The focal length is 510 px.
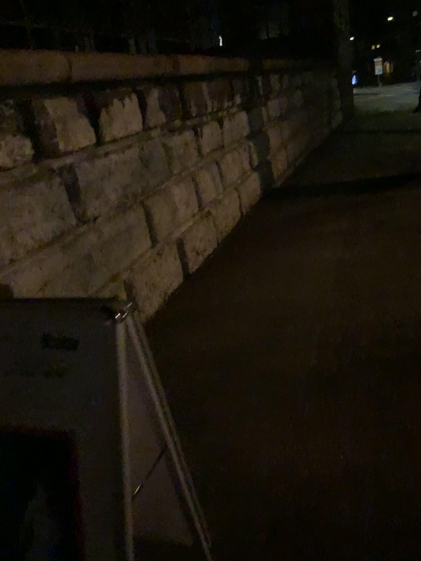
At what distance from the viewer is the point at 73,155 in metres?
3.22

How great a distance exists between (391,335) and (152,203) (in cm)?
213

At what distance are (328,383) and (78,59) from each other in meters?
2.42

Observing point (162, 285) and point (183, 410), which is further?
point (162, 285)

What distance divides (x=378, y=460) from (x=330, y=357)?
3.06ft

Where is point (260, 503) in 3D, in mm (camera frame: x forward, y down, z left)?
(2027, 871, -197)

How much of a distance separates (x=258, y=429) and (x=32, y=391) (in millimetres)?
1600

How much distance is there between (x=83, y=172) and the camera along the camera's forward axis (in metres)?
3.31

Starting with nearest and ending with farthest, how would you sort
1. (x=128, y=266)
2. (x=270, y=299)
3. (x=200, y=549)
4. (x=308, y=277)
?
1. (x=200, y=549)
2. (x=128, y=266)
3. (x=270, y=299)
4. (x=308, y=277)

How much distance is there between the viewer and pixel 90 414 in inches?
40.5

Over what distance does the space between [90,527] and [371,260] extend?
12.9ft

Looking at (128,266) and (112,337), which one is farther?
(128,266)

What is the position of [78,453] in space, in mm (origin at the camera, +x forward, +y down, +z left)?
(1047, 348, 266)

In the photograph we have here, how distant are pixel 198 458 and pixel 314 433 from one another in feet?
1.78

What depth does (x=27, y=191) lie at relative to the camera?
278 cm

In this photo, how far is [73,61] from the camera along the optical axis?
306 centimetres

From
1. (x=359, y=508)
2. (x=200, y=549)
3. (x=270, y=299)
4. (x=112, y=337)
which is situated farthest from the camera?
(x=270, y=299)

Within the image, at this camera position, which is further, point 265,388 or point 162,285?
point 162,285

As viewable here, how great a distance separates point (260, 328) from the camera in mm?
3567

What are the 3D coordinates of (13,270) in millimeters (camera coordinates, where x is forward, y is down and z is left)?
(2612, -50, 999)

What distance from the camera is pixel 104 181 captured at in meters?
3.55

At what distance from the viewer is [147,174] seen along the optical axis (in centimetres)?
417

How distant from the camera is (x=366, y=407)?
2538 millimetres
